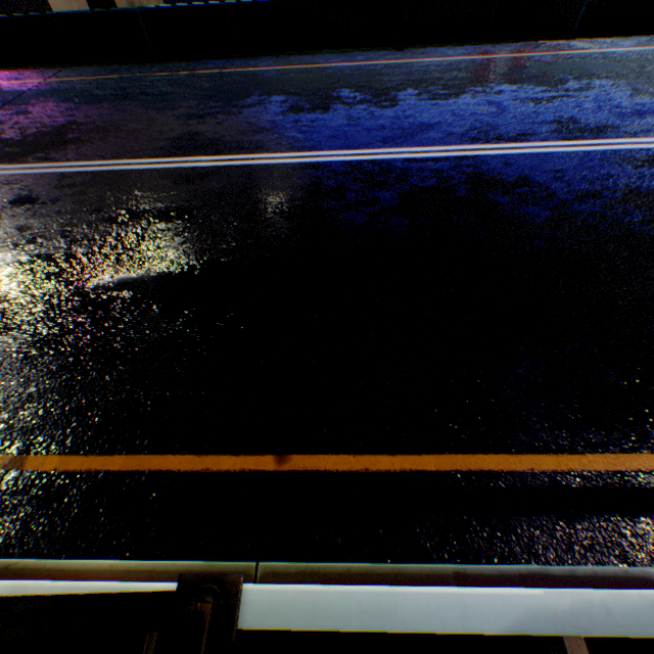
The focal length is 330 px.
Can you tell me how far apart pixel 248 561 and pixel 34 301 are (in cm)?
432

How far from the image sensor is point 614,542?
2.45 metres

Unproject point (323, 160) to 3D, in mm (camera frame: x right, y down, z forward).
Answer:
(-70, -3239, 6379)

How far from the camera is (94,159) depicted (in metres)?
6.88

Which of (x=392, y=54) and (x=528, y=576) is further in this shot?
(x=392, y=54)

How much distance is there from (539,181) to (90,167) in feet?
28.1

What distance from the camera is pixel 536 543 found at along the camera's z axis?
247 centimetres

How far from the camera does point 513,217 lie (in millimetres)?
4984

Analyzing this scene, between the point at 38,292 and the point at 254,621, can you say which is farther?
the point at 38,292

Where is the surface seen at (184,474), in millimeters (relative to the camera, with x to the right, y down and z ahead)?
(-1259, 1304, 2889)

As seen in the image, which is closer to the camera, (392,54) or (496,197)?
(496,197)

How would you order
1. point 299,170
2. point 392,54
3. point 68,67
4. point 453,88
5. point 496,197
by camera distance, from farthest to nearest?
point 68,67 → point 392,54 → point 453,88 → point 299,170 → point 496,197

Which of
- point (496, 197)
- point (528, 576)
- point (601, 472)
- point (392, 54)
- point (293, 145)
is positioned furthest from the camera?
point (392, 54)

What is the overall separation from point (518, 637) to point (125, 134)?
11.5 m

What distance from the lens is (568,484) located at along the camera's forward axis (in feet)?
8.86

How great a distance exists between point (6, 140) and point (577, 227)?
1199 centimetres

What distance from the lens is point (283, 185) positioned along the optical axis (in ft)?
19.3

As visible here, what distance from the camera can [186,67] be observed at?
10.8 m

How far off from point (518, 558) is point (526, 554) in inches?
2.8

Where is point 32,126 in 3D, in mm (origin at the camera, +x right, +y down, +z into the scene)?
(-7417, -5052, 8227)

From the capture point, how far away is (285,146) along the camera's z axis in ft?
22.5

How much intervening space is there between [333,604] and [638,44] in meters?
16.4

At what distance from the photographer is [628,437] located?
9.54 ft
